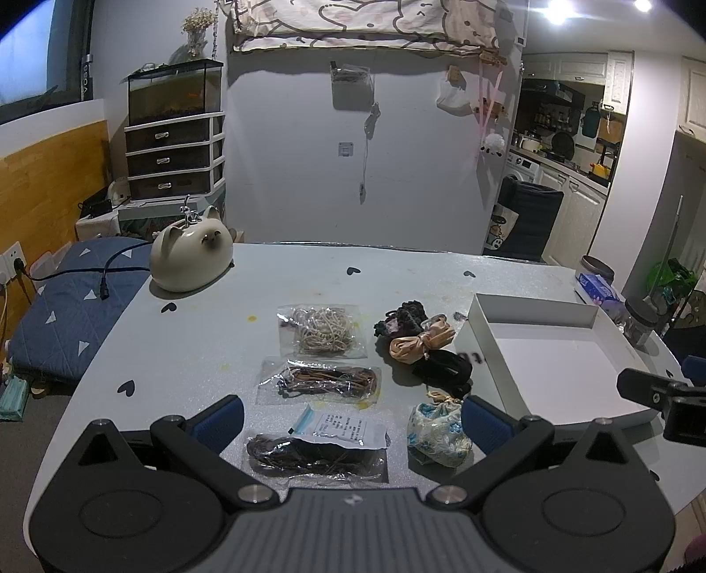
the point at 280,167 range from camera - 46 in
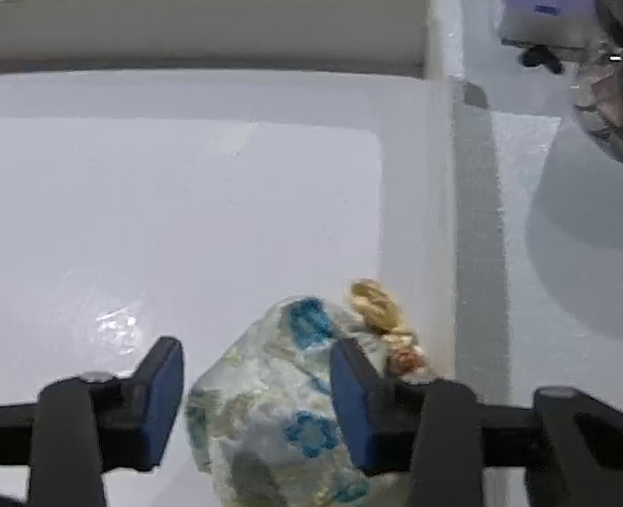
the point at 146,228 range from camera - 12 in
